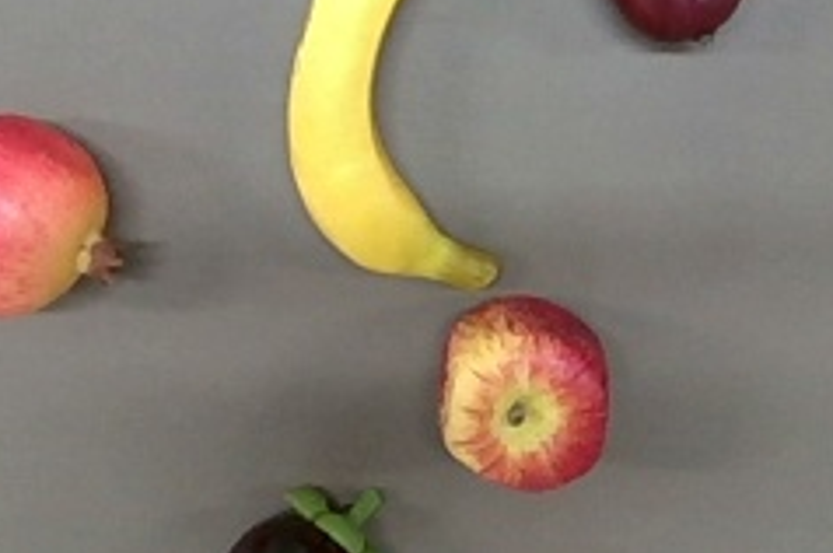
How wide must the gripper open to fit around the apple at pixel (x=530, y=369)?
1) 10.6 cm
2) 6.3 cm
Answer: 2
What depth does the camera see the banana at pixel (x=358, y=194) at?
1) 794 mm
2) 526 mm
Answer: 2
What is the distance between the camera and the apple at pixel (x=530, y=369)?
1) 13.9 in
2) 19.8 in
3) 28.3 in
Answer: 2
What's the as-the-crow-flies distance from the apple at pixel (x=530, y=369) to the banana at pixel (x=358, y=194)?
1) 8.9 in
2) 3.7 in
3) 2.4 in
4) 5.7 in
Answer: 2
